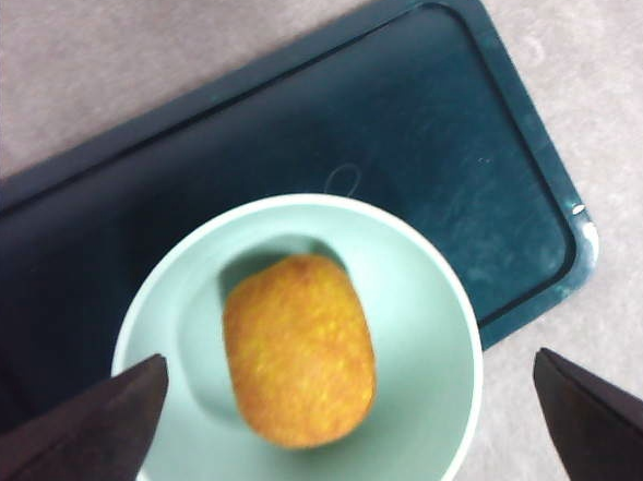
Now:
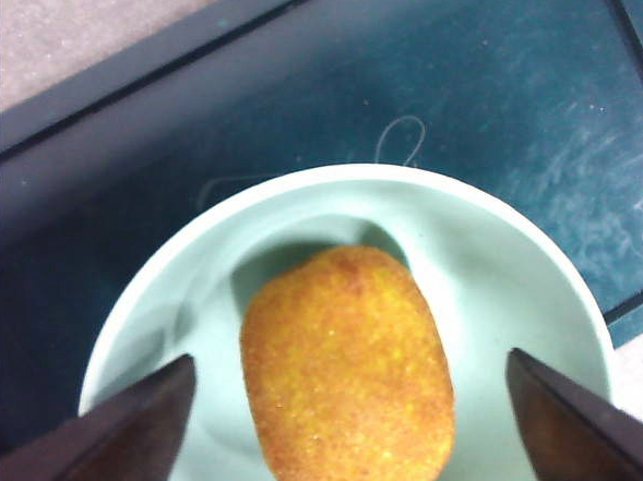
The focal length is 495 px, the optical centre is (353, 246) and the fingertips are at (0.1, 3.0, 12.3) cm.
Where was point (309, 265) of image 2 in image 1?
[273, 266]
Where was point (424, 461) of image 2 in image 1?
[351, 403]
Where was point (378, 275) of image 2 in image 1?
[320, 271]
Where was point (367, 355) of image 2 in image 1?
[311, 325]
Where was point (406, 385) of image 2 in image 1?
[339, 347]
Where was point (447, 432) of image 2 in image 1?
[368, 382]
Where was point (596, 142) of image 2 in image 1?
[485, 184]
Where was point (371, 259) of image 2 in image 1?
[317, 261]
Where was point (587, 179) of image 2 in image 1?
[480, 211]
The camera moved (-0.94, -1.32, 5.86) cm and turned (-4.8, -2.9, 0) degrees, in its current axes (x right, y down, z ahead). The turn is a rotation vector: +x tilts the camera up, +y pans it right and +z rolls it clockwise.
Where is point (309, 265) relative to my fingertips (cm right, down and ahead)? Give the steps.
Match in image 1: (273, 266)
Lens distortion: small
Corrected for the turn = (273, 266) rotated by (4.8, 2.9, 0) degrees = (299, 225)
Disparity in y = 225 − 265 = -40 px
Pixels from centre = 225 − 246 = -21 px
Depth = (focal length × move down − pixels from centre × move ahead) ÷ disparity = (495 × (-1.32) − (-21) × 5.86) ÷ (-40) = (-653.4 − (-123.06)) ÷ (-40) = -530.34 ÷ (-40) = 13.3 cm
Right of the camera = (x − centre x) × depth ÷ focal length = (309 − 353) × 13.3 ÷ 495 = -1.2 cm
Down from the camera = (y − centre y) × depth ÷ focal length = (265 − 246) × 13.3 ÷ 495 = 0.5 cm
From the fingertips = (right, down, depth) − fingertips = (-1.2, 0.5, 13.3) − (0.1, 3.0, 12.3) = (-1.3, -2.5, 1.0) cm
Would the fingertips close on that exact spot? no
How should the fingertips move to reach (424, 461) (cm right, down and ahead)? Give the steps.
Match in image 1: (351, 403)
Lens distortion: small
Corrected for the turn = (351, 403) rotated by (4.8, 2.9, 0) degrees = (376, 359)
Disparity in y = 359 − 461 = -102 px
Pixels from centre = 359 − 246 = 113 px
Depth = (focal length × move down − pixels from centre × move ahead) ÷ disparity = (495 × (-1.32) − 113 × 5.86) ÷ (-102) = (-653.4 − 662.18) ÷ (-102) = -1315.58 ÷ (-102) = 12.9 cm
Right of the camera = (x − centre x) × depth ÷ focal length = (424 − 353) × 12.9 ÷ 495 = 1.9 cm
Down from the camera = (y − centre y) × depth ÷ focal length = (461 − 246) × 12.9 ÷ 495 = 5.6 cm
From the fingertips = (right, down, depth) − fingertips = (1.9, 5.6, 12.9) − (0.1, 3.0, 12.3) = (1.8, 2.6, 0.6) cm
Would the fingertips close on that exact spot? no
